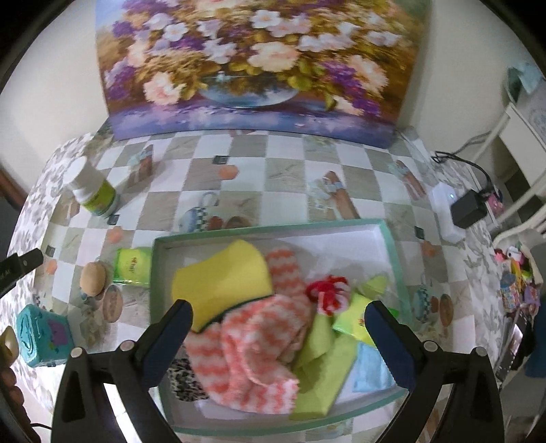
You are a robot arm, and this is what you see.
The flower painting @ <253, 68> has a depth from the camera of two hundred fifty-four millimetres.
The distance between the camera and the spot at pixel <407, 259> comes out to two hundred sixty-four millimetres.
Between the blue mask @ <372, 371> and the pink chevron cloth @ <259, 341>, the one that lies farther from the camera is the blue mask.
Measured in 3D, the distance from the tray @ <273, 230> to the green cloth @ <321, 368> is one hundred sixty-nine millimetres.
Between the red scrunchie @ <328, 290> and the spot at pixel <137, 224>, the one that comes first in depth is the red scrunchie @ <328, 290>.
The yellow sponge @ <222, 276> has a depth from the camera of one hundred eighty-six millimetres.
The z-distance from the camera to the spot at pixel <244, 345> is one hundred forty-two millimetres.
